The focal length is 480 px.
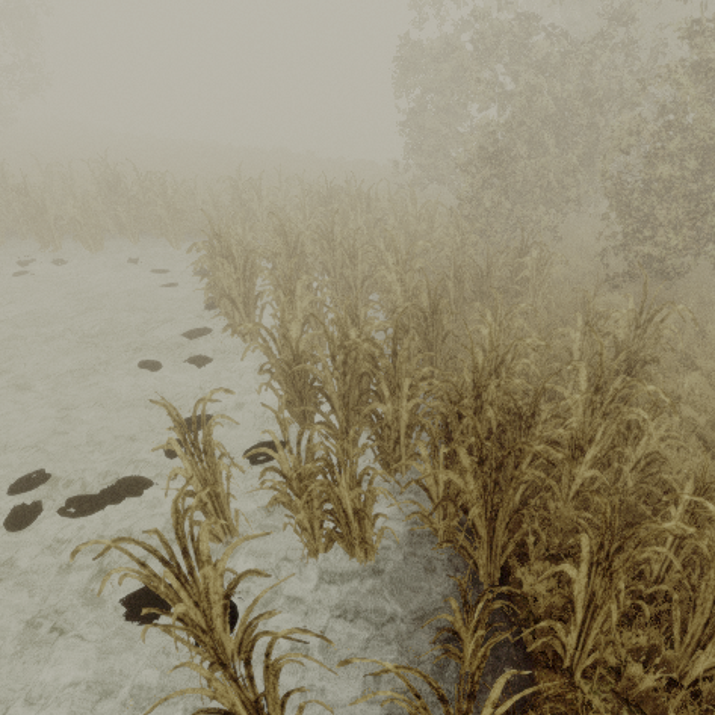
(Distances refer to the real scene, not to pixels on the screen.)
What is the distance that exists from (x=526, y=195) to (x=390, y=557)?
10.5 metres

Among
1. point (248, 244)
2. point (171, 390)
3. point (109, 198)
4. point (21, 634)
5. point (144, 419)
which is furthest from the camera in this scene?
point (109, 198)

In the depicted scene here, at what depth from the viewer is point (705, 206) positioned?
333 inches

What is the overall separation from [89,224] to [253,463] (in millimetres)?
10444

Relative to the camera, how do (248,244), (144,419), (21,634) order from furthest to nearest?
(248,244)
(144,419)
(21,634)

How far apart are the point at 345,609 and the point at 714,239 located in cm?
1008

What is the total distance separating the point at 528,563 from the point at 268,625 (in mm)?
2511

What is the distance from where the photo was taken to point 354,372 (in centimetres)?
553

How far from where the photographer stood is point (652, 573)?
3977mm

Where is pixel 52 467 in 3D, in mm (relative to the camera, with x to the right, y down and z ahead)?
(-3879, 1447, 6474)

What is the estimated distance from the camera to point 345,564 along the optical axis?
4750 mm

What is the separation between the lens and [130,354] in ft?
29.7

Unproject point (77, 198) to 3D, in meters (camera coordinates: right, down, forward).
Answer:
(-7.04, -3.96, 13.39)

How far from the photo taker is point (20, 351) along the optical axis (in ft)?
30.3

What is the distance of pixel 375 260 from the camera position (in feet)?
29.1

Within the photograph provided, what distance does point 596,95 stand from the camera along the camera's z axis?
1106 cm

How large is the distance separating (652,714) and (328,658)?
99.6 inches

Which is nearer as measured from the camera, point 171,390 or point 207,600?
point 207,600

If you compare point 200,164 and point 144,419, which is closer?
point 144,419

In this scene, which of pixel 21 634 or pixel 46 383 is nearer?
pixel 21 634

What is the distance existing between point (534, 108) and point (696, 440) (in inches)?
364

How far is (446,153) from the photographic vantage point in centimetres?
1661
